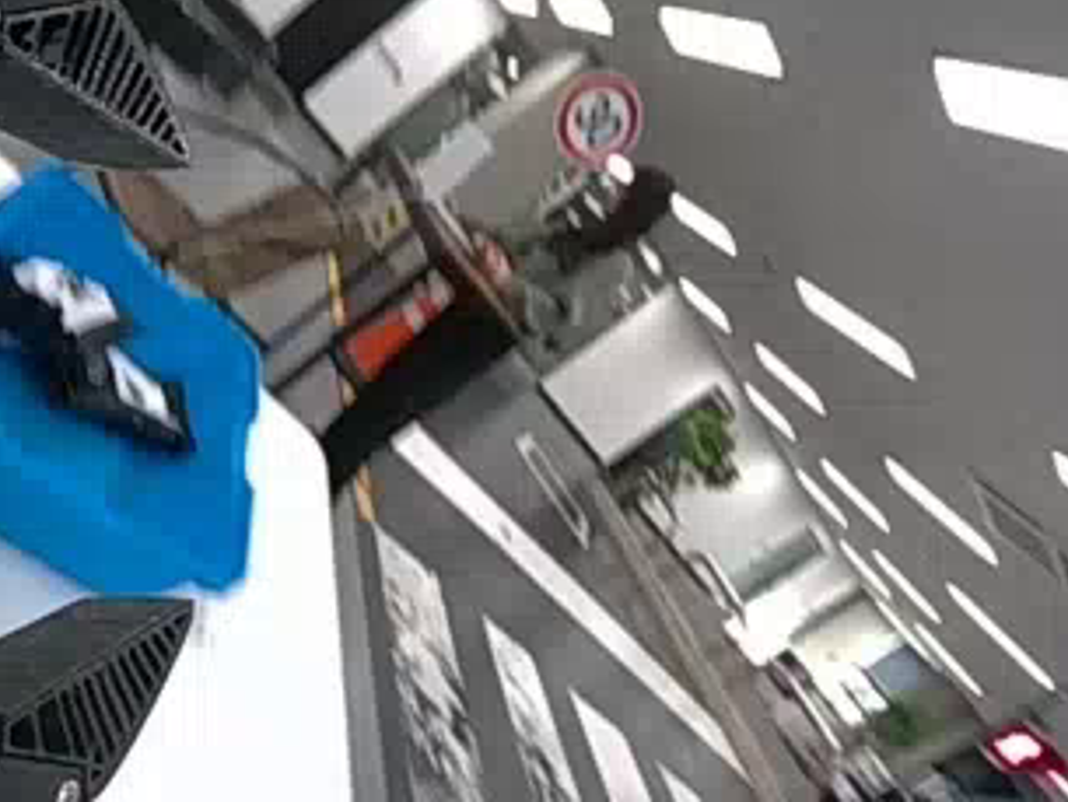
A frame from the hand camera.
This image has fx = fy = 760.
**Of two statements, 'the blue bin @ (54, 495) is left of the centre' and 'the blue bin @ (54, 495) is right of the centre', which is true, the second or the first?**
The first

**Which side edge of the image, right or left, would the blue bin @ (54, 495) reach first if pushed sideways along the shortest route out?**
Left

